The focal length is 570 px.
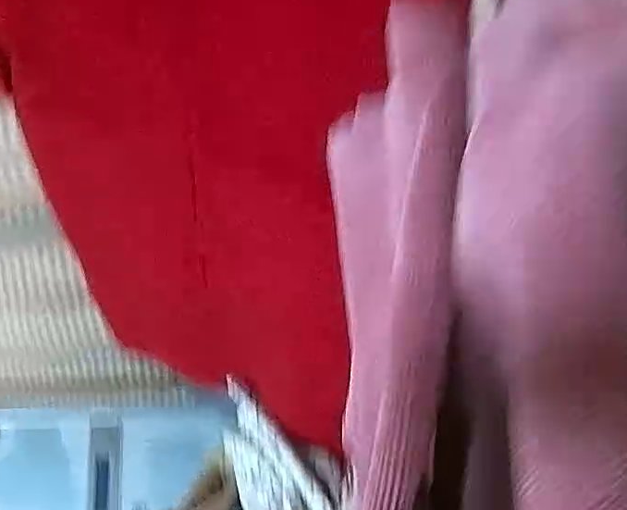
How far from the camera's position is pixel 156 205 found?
67.1 cm

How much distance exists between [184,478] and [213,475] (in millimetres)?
274

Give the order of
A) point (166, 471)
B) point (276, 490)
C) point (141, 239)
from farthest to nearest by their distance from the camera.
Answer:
point (166, 471), point (276, 490), point (141, 239)

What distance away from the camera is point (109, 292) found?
0.951 metres

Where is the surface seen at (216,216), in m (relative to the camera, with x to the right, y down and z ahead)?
(-0.104, -0.044, 0.617)

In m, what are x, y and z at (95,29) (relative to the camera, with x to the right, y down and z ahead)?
(-0.194, -0.227, 0.488)

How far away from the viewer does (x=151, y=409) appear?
1.491m

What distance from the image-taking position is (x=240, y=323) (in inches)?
30.29

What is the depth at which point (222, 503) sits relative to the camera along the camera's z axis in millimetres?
1060

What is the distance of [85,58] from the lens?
1.728ft

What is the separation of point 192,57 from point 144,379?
47.41 inches

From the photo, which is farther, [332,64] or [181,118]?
[181,118]

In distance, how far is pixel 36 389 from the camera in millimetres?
1460

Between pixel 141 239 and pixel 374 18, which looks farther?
pixel 141 239

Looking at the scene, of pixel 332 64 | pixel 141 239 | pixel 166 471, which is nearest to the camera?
pixel 332 64

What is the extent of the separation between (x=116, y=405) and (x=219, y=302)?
0.914m

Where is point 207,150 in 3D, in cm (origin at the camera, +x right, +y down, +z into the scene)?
(-10.1, -10.5, 55.0)

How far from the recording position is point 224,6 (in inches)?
16.11

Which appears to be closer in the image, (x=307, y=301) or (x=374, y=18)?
(x=374, y=18)

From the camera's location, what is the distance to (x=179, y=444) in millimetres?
1446

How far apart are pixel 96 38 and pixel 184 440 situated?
3.960ft

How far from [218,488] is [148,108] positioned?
2.840 ft

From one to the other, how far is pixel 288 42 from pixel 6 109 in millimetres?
687
